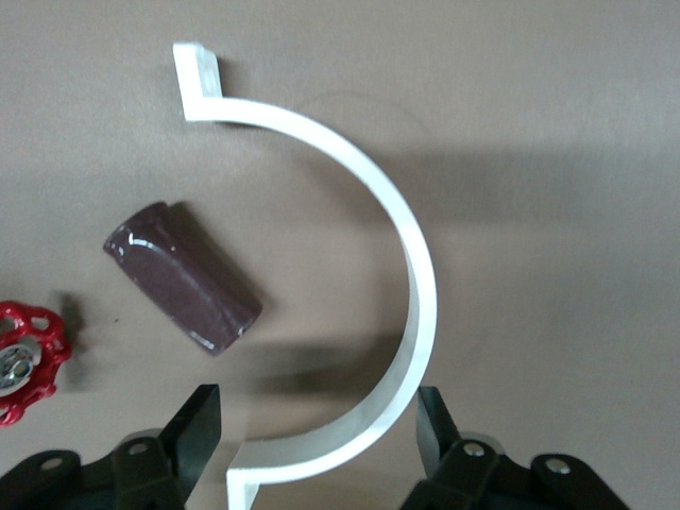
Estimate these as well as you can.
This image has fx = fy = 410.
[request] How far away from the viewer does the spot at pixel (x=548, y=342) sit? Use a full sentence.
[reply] The depth of the spot at pixel (x=548, y=342) is 18.7 cm.
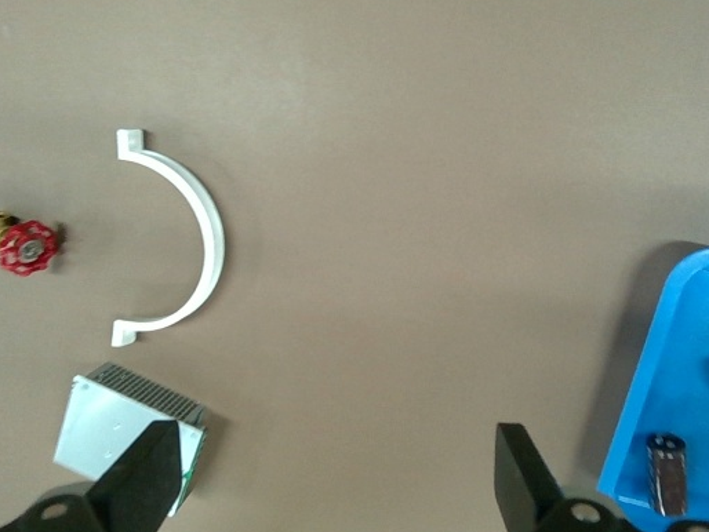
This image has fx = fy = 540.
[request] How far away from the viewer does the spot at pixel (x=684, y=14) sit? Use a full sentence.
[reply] The depth of the spot at pixel (x=684, y=14) is 37.8 cm.
